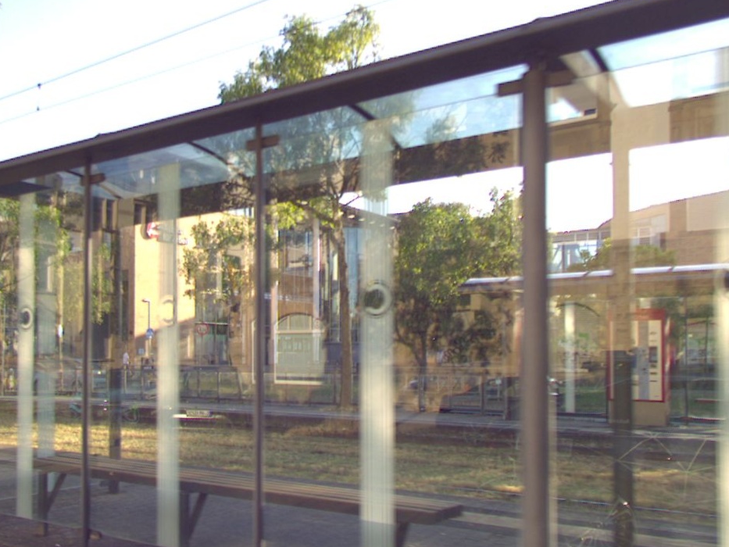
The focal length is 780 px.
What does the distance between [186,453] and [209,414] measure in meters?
4.26

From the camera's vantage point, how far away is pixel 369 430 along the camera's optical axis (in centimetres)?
1387

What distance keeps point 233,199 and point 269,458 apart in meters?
6.06

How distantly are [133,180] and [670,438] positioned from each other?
339 inches

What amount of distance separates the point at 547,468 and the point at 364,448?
307cm

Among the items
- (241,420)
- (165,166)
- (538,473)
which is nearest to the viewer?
(165,166)

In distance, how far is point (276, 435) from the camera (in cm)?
1436

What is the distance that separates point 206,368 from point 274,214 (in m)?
55.1

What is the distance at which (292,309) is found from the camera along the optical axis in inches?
150

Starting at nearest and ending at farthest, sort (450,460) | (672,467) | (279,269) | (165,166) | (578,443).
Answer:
(279,269)
(165,166)
(672,467)
(450,460)
(578,443)

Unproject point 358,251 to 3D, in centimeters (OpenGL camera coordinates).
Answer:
(-4, 9, -355)

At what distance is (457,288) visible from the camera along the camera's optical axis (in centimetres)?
1470

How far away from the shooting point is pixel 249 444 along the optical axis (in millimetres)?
12932

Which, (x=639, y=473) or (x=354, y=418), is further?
(x=354, y=418)

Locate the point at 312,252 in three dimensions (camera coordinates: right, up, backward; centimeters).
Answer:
(-455, 170, -6669)

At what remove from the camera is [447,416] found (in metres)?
16.0

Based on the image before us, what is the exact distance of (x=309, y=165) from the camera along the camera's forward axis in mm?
5576

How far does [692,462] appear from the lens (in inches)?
440

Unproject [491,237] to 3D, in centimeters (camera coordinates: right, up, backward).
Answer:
(440, 121, -2874)

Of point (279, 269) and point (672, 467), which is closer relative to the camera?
point (279, 269)

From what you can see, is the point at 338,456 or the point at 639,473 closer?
the point at 639,473

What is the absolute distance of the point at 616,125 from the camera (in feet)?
14.9

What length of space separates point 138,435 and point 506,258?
15.0 metres
